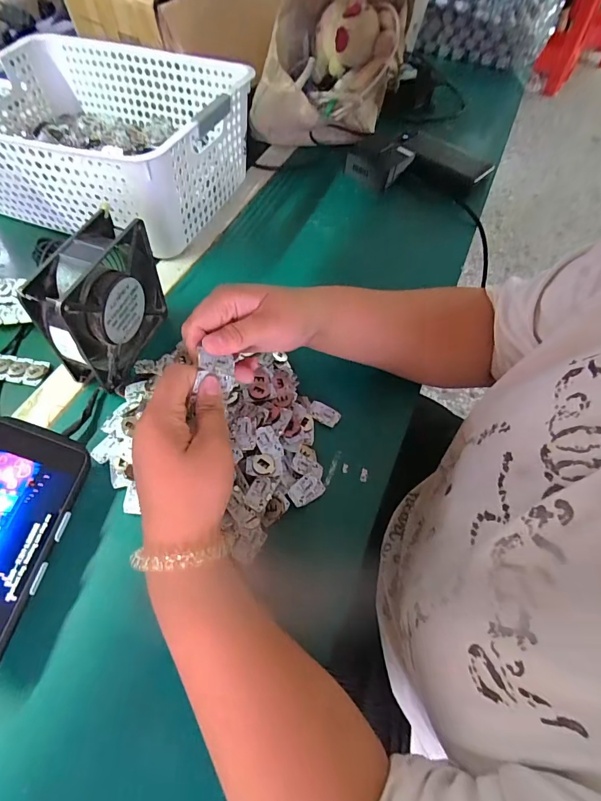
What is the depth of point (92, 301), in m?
0.34
